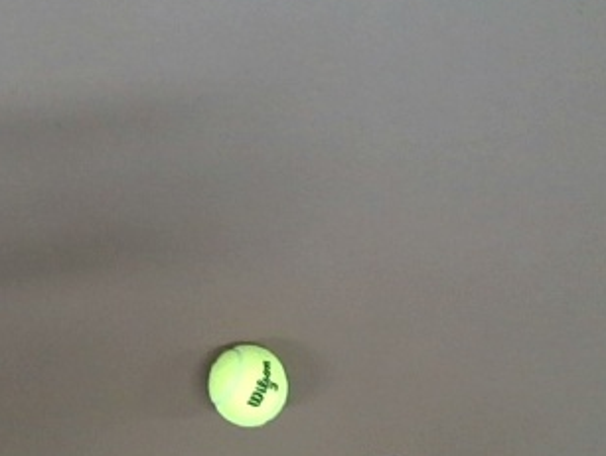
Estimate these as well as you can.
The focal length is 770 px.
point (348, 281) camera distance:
690 mm
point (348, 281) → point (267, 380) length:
113 mm
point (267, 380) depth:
653 mm
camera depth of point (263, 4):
604 mm
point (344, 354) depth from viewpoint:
712 mm
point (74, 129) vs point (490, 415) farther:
point (490, 415)
